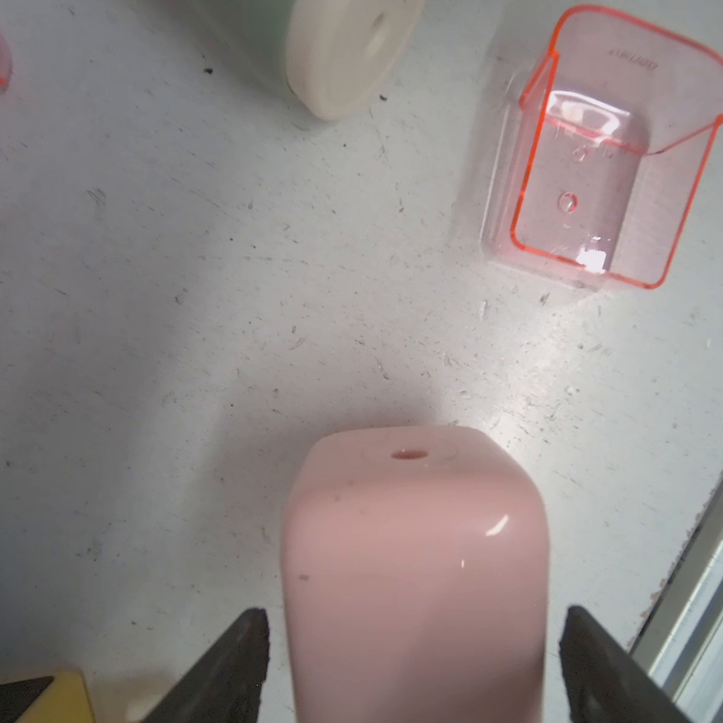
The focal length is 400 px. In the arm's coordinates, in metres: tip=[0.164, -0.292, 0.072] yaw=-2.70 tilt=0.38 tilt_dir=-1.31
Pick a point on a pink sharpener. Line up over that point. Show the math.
Pink sharpener: at (414, 550)
Going straight down, the gripper lands at: (395, 618)
Gap right in the image: about 0.003 m
Gap up in the image: about 0.022 m
Image right, in the arm's axes = (cos(yaw), sin(yaw)) = (cos(-2.70), sin(-2.70)) = (-0.904, -0.427)
Image up, in the arm's axes = (-sin(yaw), cos(yaw)) = (0.427, -0.904)
Move = gap right * image right + gap up * image up = 0.003 * (-0.904, -0.427) + 0.022 * (0.427, -0.904) = (0.007, -0.021) m
New position = tip + move = (0.164, -0.292) + (0.007, -0.021) = (0.171, -0.313) m
Length of the move = sqrt(0.007^2 + (-0.021)^2) = 0.022 m
Already lined up (within 0.02 m)? 0.022 >= 0.02, so no
